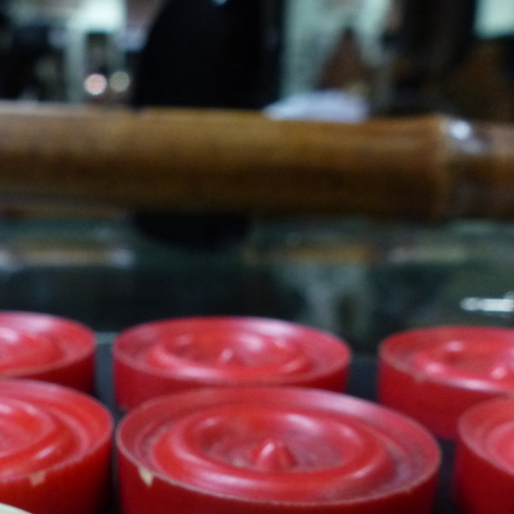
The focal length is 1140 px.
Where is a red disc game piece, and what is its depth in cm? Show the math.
Pixel: (268, 462)
Endpoints: (117, 463), (438, 462)
Span in the image = √((438 - 117)² + (463 - 462)²) = 321 px
Physical span ≈ 3.2 cm
Distance = focal length × physical span / span in the image = 1140 × 3.2 / 321 = 11.4 cm
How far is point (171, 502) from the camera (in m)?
0.11
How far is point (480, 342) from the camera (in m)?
0.15
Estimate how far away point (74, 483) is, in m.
0.11
